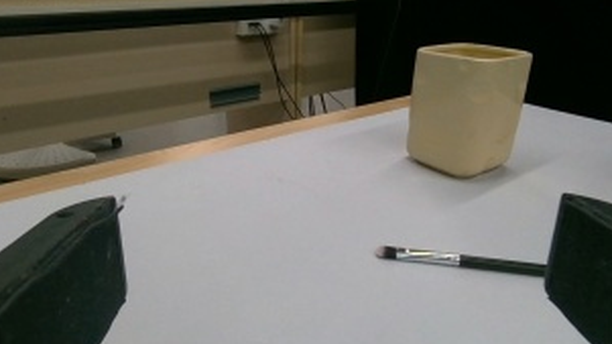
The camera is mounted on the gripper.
The cup near (468, 106) is approximately 4 inches in width.
Of the cup near (468, 106) and the brush near (454, 259), the more remote from the camera is the cup.
